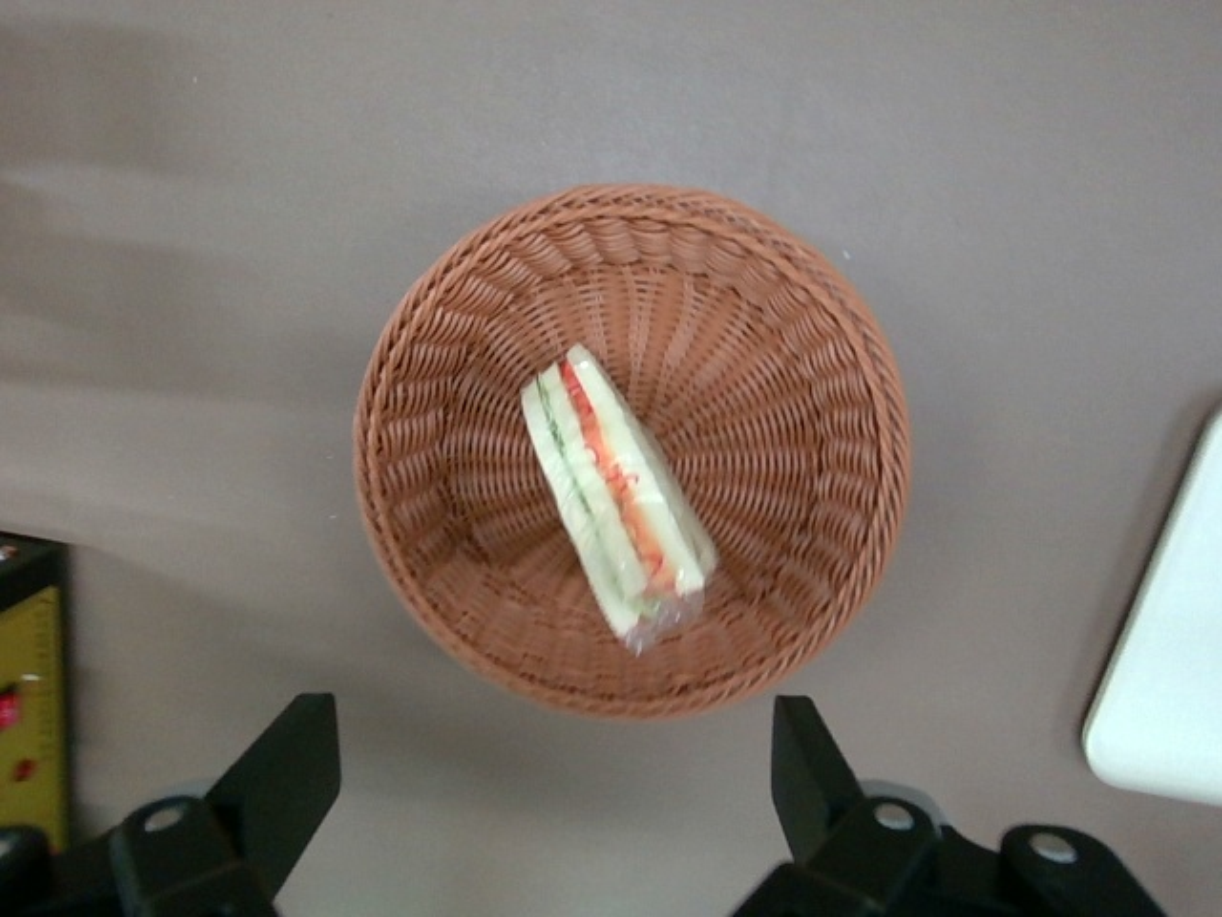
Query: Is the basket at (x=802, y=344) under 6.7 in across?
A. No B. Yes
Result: A
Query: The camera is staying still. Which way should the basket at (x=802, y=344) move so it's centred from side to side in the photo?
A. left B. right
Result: A
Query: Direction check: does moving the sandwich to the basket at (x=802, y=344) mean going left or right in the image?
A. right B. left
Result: A
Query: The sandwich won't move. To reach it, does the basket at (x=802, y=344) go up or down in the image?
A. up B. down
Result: B
